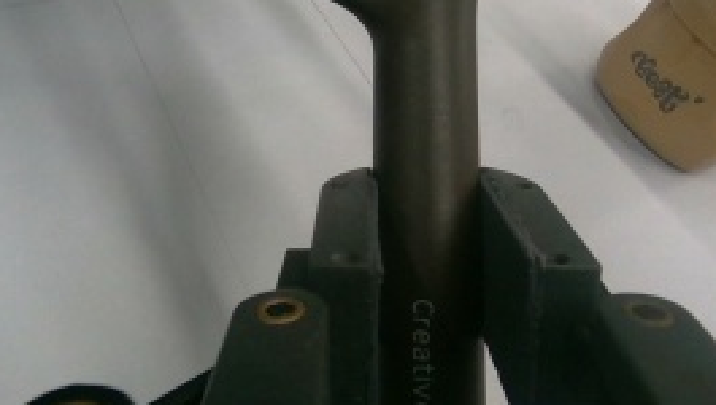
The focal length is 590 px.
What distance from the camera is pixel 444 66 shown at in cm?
9.0

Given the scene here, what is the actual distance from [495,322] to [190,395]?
0.143ft

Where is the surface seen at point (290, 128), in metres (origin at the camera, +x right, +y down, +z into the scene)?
(-0.029, -0.032, 0.255)

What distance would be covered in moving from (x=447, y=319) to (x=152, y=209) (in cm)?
16.3

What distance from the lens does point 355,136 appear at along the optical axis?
258mm

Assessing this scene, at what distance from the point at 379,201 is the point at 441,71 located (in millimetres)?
22

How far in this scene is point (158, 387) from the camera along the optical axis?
0.19m

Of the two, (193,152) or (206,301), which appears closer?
(206,301)

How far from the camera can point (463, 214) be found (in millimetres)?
91

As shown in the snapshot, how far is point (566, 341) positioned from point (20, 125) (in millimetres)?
232

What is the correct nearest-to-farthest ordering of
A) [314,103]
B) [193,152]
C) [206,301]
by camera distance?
[206,301], [193,152], [314,103]

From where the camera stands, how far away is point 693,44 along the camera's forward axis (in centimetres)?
23.8

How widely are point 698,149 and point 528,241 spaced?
0.23 metres

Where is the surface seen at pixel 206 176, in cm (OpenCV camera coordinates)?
(-6.0, -1.0, 23.4)

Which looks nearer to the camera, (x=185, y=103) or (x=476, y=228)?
(x=476, y=228)

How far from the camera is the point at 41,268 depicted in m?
0.20

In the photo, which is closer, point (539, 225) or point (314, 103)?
point (539, 225)

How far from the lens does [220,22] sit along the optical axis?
28.6 centimetres

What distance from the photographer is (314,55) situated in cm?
28.3

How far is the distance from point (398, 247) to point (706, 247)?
218 mm

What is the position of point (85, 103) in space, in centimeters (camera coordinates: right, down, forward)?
(-11.4, -4.1, 24.5)

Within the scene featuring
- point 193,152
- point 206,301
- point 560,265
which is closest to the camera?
point 560,265

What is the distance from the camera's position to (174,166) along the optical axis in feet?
0.77
